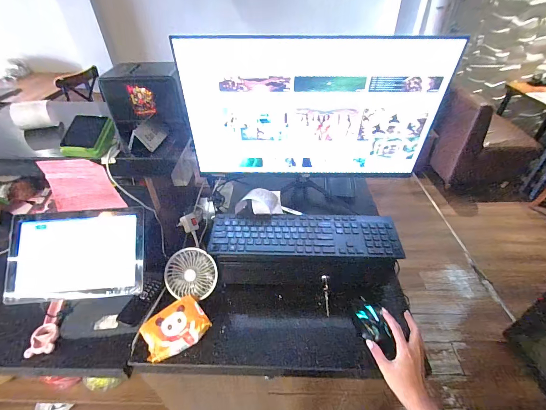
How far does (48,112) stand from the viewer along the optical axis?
0.720 meters

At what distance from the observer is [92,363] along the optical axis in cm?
62.9

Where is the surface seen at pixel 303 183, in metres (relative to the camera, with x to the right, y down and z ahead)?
(0.084, -0.060, 0.778)

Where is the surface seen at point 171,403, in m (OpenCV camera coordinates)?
(-0.410, 0.798, 1.138)

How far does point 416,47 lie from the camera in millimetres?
499

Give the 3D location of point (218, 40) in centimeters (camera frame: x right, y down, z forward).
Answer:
(-9.8, -29.5, 50.8)

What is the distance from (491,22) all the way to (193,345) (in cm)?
271.9

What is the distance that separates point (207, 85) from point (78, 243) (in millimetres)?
420

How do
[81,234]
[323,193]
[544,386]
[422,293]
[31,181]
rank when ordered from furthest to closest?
[422,293] → [544,386] → [31,181] → [323,193] → [81,234]

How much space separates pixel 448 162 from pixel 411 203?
1.621ft

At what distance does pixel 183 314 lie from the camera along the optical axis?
614 mm

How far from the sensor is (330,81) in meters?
0.548

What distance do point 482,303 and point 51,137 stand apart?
1.985 metres

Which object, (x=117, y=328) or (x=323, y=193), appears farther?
(x=323, y=193)

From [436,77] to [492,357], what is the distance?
1322mm

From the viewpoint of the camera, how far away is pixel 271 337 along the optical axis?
640 mm

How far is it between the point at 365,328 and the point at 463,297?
1.265m

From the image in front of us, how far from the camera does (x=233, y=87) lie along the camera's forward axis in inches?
21.86

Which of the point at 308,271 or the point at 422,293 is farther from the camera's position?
the point at 422,293

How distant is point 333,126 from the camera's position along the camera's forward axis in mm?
609

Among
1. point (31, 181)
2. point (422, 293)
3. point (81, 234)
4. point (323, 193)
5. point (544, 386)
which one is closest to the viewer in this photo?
point (81, 234)

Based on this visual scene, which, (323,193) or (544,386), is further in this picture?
(544,386)

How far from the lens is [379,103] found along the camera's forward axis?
1.892 feet
